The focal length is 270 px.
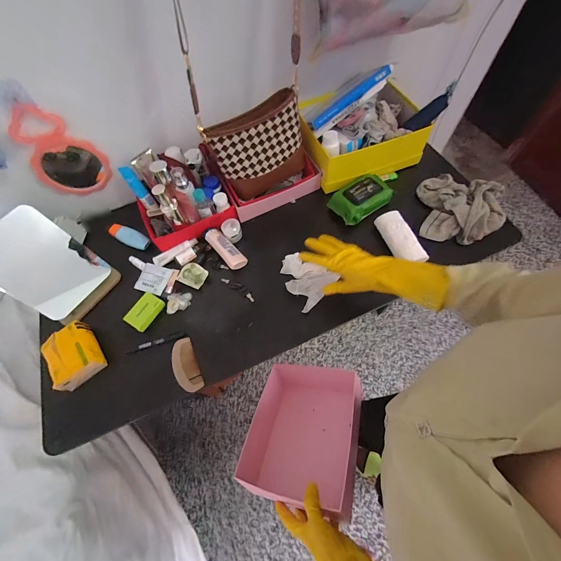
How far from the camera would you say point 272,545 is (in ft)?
3.29

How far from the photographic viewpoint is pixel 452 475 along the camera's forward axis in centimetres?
20.9

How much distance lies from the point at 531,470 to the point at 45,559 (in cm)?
90.5

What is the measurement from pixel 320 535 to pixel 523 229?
6.171 ft

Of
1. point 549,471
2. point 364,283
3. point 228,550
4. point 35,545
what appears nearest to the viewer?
point 549,471

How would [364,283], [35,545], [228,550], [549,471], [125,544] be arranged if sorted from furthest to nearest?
[228,550], [125,544], [35,545], [364,283], [549,471]

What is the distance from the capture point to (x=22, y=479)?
0.60 m

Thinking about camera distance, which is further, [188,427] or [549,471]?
[188,427]

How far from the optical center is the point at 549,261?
4.649 ft

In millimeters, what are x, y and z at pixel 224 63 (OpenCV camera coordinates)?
(-127, -486, 601)

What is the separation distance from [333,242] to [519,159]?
6.303ft

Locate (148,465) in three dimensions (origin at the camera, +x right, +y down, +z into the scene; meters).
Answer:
(-0.403, 0.563, 0.815)

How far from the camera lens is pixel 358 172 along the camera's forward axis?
0.73 metres

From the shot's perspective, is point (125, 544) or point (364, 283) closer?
point (364, 283)

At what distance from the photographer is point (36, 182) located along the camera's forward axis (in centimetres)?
67.6

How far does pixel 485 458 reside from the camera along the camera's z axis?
0.634 ft

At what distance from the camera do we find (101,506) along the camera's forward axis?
25.71 inches

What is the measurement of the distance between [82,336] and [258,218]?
1.653ft

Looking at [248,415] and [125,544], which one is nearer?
[125,544]

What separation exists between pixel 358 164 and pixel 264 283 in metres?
0.40

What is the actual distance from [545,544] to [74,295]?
81.5 cm

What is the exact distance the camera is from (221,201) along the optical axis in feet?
2.27

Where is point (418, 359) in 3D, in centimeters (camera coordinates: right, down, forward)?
(63.9, 36.7, 124.1)
